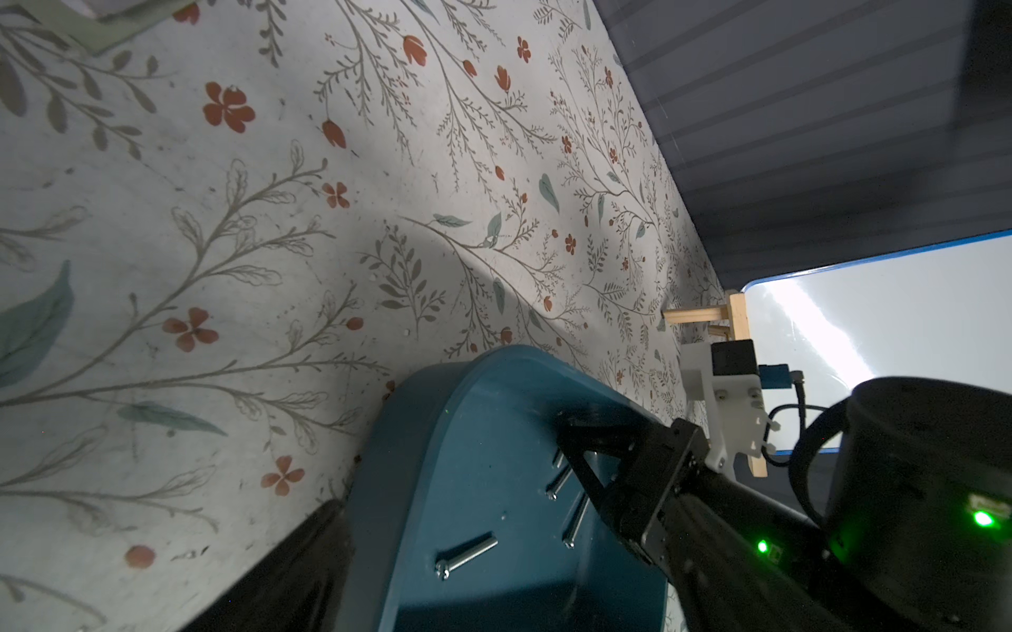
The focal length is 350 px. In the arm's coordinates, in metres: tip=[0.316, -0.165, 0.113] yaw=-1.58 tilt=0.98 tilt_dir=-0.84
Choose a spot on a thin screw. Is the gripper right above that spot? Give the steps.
Thin screw: pixel (444, 564)
Going straight down, the gripper lands at: (358, 459)
Error right in the picture: about 0.051 m
Error up in the picture: about -0.060 m
Picture right, in the arm's axes = (cos(yaw), sin(yaw)) = (cos(-1.58), sin(-1.58)) = (-0.009, -1.000)
Picture up, in the arm's axes = (-sin(yaw), cos(yaw)) = (1.000, -0.009)
Move = error right * picture right + error up * picture up = 0.051 * (-0.009, -1.000) + (-0.060) * (1.000, -0.009) = (-0.060, -0.050) m
Goal = tip + move = (0.316, -0.165) + (-0.060, -0.050) = (0.256, -0.215) m
Distance to move = sqrt((-0.060)^2 + (-0.050)^2) = 0.078 m
Lined up (within 0.02 m)? 0.078 >= 0.02, so no
